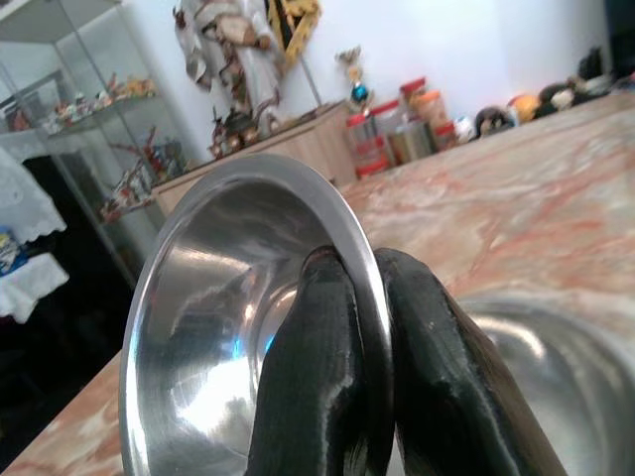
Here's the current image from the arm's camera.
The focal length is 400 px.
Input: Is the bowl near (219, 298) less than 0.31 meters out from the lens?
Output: yep
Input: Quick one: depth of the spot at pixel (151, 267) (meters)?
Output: 0.150
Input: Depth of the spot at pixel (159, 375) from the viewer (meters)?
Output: 0.154
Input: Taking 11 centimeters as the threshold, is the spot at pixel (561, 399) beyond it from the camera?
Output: yep
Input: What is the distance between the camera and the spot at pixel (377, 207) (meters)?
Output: 0.719
